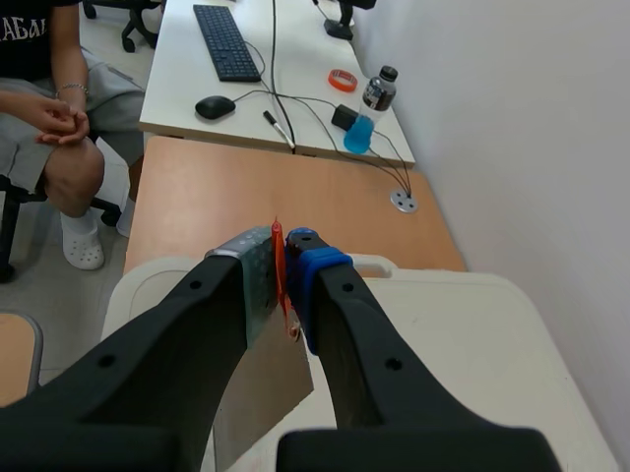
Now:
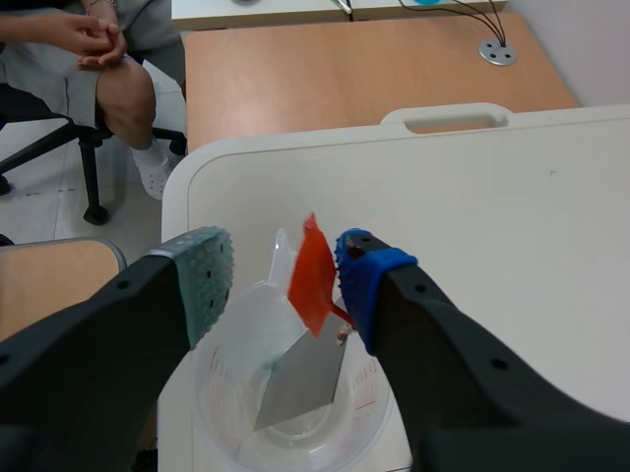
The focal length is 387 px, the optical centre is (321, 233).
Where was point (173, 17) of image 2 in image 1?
[142, 119]
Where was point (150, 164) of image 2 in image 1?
[77, 231]
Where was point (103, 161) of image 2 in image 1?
[25, 218]
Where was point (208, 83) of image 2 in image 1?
[160, 183]
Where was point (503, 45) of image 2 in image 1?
[409, 197]
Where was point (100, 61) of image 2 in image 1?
[61, 141]
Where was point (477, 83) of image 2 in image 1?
[386, 223]
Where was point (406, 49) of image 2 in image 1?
[333, 186]
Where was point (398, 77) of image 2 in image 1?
[323, 207]
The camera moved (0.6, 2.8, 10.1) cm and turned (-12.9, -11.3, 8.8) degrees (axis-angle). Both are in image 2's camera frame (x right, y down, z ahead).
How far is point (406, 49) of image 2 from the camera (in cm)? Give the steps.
Same point in image 1: (333, 186)
Lens distortion: small
Corrected for the turn = (333, 186) rotated by (12.9, 11.3, -8.8) degrees = (399, 84)
Shift in y = 84 - 49 = 35 px
Pixels from centre = 84 - 233 = -149 px
Depth = (focal length * move down - pixels from centre * move ahead) / shift = (387 * 2.8 - (-149) * 10.1) / 35 = (1083.6 - (-1504.9)) / 35 = 2588.5 / 35 = 74.0 cm
